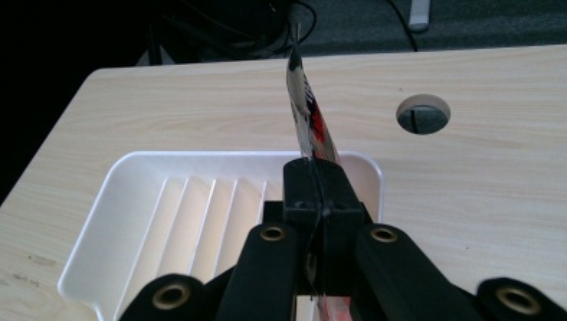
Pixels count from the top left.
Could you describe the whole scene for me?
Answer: A black gripper with brass-colored rings at its joints is clamped around a thin, shiny item with some red on it. Below it, a white ribbed tray sits on a pale wood-grain table with a round hole in it. Beyond the table, there are dark cables and a dark floor.
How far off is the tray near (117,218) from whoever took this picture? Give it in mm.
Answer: 272mm
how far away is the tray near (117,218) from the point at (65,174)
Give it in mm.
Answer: 236mm
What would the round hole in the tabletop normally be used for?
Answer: Passing cables through
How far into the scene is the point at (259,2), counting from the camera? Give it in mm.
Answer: 1258mm
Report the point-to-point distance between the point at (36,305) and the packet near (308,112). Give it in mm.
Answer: 411mm
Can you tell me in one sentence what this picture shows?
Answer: A black gripper holds a thin, shiny packet-like item above a white tray on a light wood desk.
